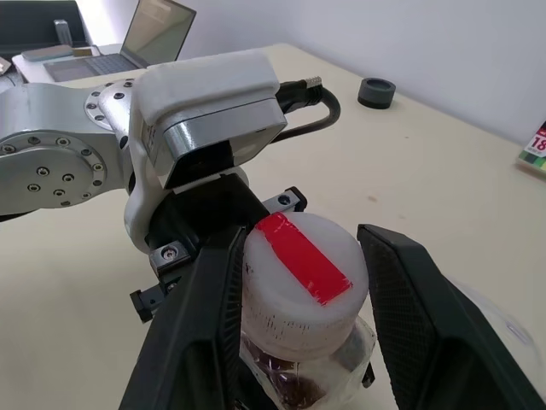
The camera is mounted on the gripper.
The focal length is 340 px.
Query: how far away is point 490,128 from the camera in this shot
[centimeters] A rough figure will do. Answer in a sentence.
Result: Relative to the camera, point 490,128 sits at a depth of 60 cm.
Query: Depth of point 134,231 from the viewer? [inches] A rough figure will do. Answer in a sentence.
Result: From the lens, point 134,231 is about 7 in away.
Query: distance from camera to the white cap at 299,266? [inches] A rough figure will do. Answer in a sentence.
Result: Looking through the camera, the white cap at 299,266 is about 4 in away.
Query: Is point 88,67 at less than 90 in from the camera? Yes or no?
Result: Yes.
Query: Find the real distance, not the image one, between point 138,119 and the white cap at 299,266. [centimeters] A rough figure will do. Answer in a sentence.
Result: The straight-line distance between point 138,119 and the white cap at 299,266 is 7 cm.
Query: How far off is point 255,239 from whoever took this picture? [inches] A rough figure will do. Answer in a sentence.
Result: From the lens, point 255,239 is about 4 in away.
